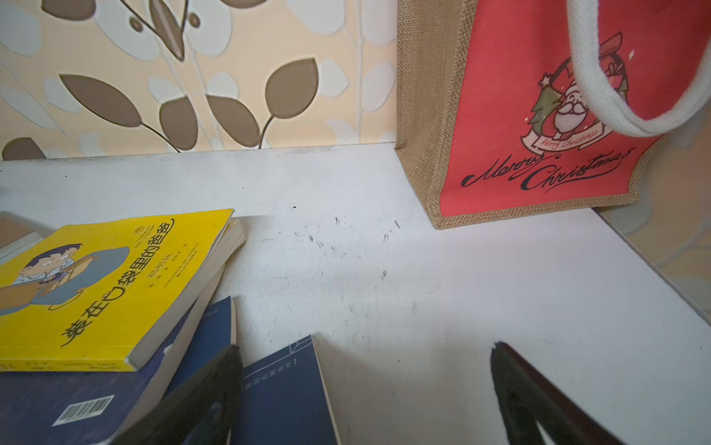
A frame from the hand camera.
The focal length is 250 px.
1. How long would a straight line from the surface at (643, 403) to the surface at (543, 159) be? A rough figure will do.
19 centimetres
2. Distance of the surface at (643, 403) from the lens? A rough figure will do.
16 centimetres
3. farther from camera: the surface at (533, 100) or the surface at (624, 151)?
the surface at (624, 151)
